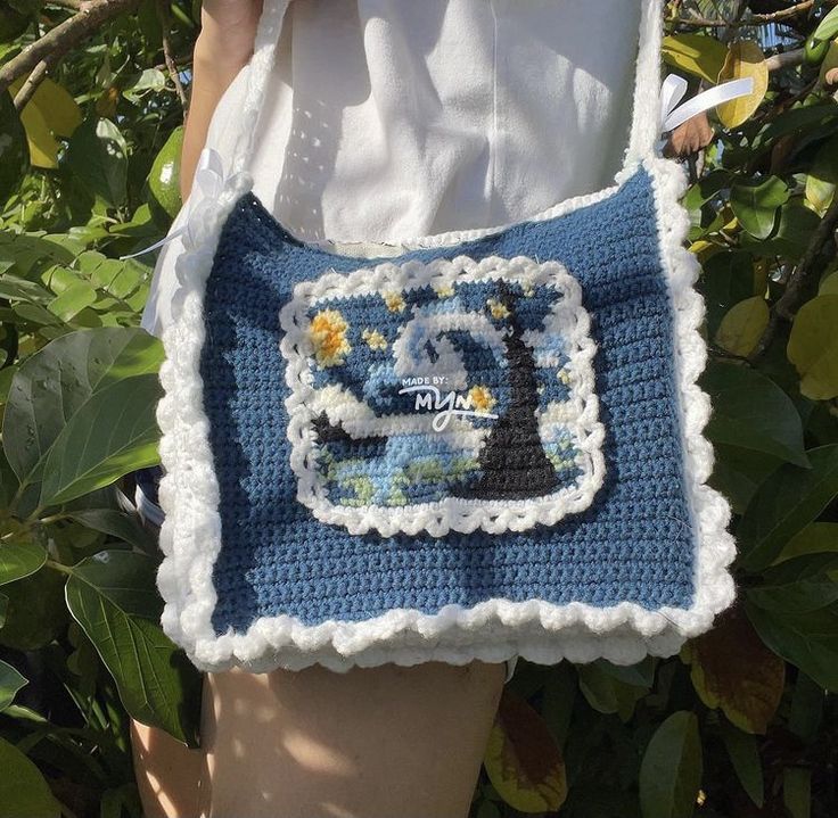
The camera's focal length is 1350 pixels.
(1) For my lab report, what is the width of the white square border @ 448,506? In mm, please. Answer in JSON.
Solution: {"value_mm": 161}
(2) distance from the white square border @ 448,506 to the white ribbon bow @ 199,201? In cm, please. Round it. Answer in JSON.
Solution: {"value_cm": 21}
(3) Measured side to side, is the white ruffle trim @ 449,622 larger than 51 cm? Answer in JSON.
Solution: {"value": false}
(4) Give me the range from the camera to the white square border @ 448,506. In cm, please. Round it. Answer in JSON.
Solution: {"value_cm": 66}
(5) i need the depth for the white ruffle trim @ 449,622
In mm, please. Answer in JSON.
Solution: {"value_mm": 633}
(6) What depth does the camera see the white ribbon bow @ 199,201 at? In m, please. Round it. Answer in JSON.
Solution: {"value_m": 0.70}
